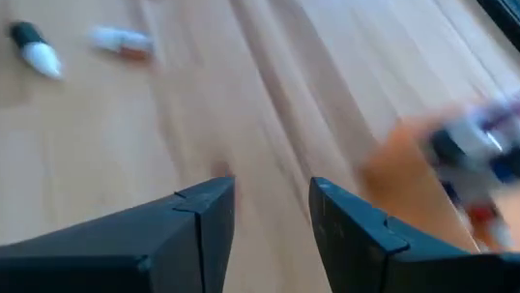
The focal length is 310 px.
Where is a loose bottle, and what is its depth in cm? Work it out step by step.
Position in the image: (33, 52)
Opposite edges: (12, 23), (59, 77)
Apparent size = sqrt((59 - 12)^2 + (77 - 23)^2) = 72 px
True size: about 5.1 cm
Depth = focal length * true size / apparent size = 310 * 5.1 / 72 = 22.0 cm
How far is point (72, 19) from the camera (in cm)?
26.2
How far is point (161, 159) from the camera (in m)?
0.230
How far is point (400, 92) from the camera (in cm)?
33.6
